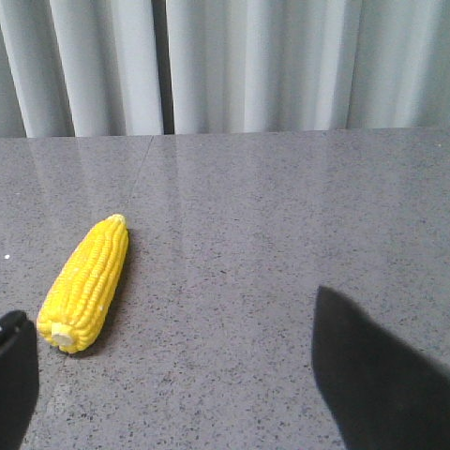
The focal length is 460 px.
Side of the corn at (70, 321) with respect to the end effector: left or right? I'd say left.
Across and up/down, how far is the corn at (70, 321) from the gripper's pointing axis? Move 7.9 centimeters to the left and 12.8 centimeters down.
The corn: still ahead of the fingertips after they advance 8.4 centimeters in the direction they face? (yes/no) Yes
